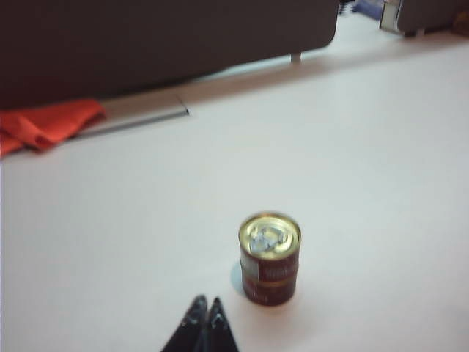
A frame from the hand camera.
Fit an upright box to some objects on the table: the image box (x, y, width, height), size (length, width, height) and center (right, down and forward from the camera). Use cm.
1. small brown can: [239, 213, 62, 93], [5.2, 5.1, 7.2], [3.2, 8.1, 30.7] cm

